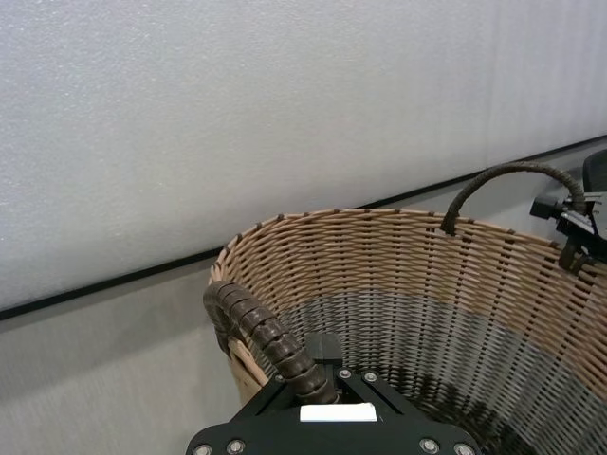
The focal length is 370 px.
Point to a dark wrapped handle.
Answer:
(252, 326)

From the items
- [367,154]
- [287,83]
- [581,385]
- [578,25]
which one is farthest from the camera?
[578,25]

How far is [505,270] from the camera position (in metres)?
0.405

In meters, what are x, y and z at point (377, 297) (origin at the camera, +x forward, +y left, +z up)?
(0.486, -0.103, -0.086)

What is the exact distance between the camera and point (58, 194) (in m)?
0.406

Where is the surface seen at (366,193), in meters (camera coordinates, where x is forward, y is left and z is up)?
(0.660, -0.119, 0.066)

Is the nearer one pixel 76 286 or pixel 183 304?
pixel 76 286

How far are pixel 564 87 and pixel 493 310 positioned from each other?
0.825 meters

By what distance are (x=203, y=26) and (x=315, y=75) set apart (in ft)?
0.563

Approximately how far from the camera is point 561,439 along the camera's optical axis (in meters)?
0.355

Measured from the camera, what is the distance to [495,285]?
0.411 meters

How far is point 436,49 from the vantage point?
25.66 inches

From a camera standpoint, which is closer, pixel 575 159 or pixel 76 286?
pixel 76 286

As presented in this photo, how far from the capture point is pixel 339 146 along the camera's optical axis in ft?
1.969

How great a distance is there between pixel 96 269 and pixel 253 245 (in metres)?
0.195

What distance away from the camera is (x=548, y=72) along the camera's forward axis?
2.847 feet

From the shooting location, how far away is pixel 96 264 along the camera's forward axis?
0.444 meters

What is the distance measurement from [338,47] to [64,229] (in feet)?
1.448
